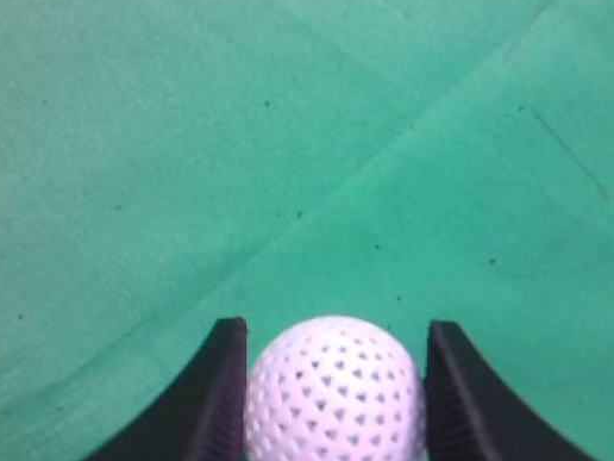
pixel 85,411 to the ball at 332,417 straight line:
0.071 metres.
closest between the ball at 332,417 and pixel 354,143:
The ball at 332,417.
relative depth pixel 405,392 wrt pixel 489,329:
-0.039 metres.
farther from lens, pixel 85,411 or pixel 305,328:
Pixel 85,411.
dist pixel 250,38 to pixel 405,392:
0.089 metres.
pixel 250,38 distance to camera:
0.142 metres.
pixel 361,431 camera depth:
0.104 metres.
